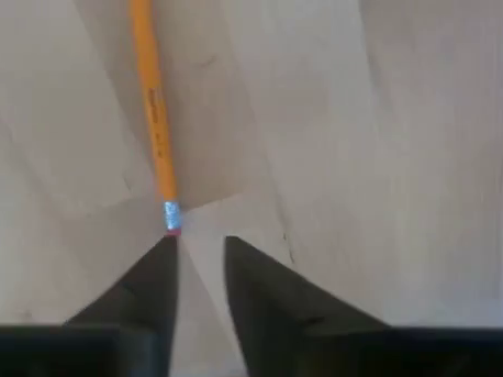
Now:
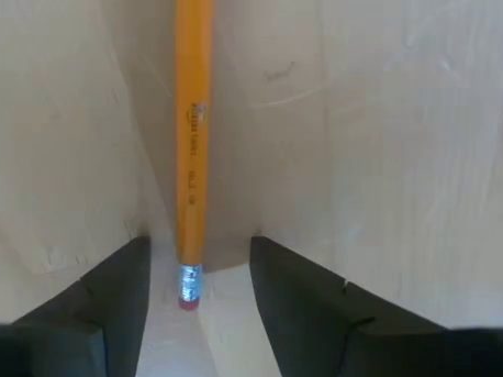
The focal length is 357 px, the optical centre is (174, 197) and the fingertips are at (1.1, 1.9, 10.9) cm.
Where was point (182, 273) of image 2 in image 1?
[165, 208]
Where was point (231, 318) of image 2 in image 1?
[207, 243]
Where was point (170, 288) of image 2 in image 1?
[161, 222]
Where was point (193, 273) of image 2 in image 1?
[172, 207]
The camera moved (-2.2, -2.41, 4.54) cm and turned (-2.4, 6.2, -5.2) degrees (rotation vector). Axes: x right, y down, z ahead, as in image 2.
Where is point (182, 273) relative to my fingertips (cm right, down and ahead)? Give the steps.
In image 1: (165, 208)
Lens distortion: small
Corrected for the turn = (165, 208) rotated by (2.4, -6.2, 5.2) degrees = (126, 190)
Parallax in y = 190 - 273 = -83 px
Pixels from centre = 190 - 197 = -7 px
Depth = (focal length × move down - pixels from centre × move ahead) / parallax = (357 × (-2.41) - (-7) × 4.54) / (-83) = (-860.37 - (-31.78)) / (-83) = -828.59 / (-83) = 10.0 cm
Right of the camera = (x - centre x) × depth / focal length = (182 - 174) × 10.0 / 357 = 0.2 cm
Down from the camera = (y - centre y) × depth / focal length = (273 - 197) × 10.0 / 357 = 2.1 cm
From the fingertips = (right, down, depth) - fingertips = (0.2, 2.1, 10.0) - (1.1, 1.9, 10.9) = (-0.9, 0.2, -0.9) cm
Between the fingers? yes
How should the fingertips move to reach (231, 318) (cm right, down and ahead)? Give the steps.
In image 1: (207, 243)
Lens distortion: small
Corrected for the turn = (207, 243) rotated by (2.4, -6.2, 5.2) degrees = (165, 229)
Parallax in y = 229 - 318 = -89 px
Pixels from centre = 229 - 197 = 32 px
Depth = (focal length × move down - pixels from centre × move ahead) / parallax = (357 × (-2.41) - 32 × 4.54) / (-89) = (-860.37 - 145.28) / (-89) = -1005.65 / (-89) = 11.3 cm
Right of the camera = (x - centre x) × depth / focal length = (231 - 174) × 11.3 / 357 = 1.8 cm
Down from the camera = (y - centre y) × depth / focal length = (318 - 197) × 11.3 / 357 = 3.8 cm
From the fingertips = (right, down, depth) - fingertips = (1.8, 3.8, 11.3) - (1.1, 1.9, 10.9) = (0.7, 1.9, 0.4) cm
Between the fingers? no
